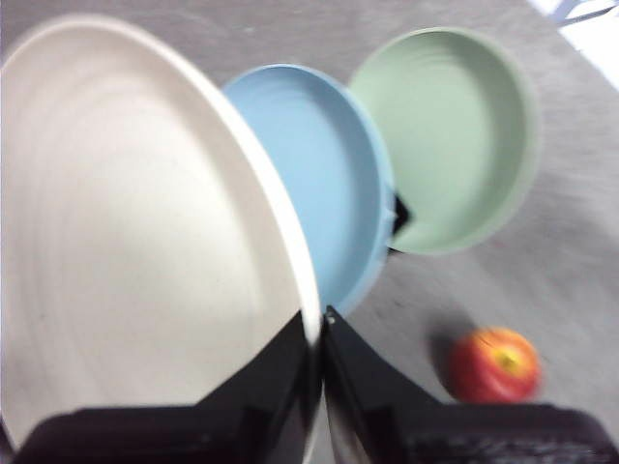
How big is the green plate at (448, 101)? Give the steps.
True span ~ 18.8 cm
Edges: (424, 30), (479, 241)
Span in the image = sqrt((479 - 424)**2 + (241 - 30)**2) = 218 px
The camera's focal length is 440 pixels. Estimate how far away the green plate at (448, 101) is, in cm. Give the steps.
Distance from the camera = focal length * true span / span in the image = 440 * 18.8 / 218 = 37.9 cm
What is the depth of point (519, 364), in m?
0.364
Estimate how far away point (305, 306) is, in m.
0.113
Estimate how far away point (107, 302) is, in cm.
18.4
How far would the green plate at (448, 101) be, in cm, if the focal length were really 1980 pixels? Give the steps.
Distance from the camera = focal length * true span / span in the image = 1980 * 18.8 / 218 = 170.8 cm
